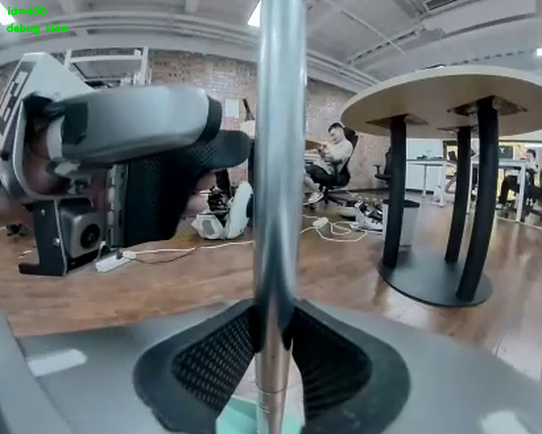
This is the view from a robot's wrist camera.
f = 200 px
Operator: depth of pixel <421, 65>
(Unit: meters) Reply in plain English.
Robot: 3.02 m, roughly.
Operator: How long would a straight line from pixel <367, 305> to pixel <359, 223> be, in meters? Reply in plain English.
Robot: About 1.13 m apart.
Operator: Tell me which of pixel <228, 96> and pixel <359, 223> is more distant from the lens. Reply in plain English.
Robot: Pixel <228, 96>, I'd say.
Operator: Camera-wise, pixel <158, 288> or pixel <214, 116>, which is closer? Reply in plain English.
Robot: That's pixel <214, 116>.
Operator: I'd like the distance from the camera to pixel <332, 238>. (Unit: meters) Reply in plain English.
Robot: 1.38 m, roughly.
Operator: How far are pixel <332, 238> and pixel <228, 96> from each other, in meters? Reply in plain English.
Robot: It's about 2.66 m.
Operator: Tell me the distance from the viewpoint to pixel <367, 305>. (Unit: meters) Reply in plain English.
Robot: About 0.65 m.
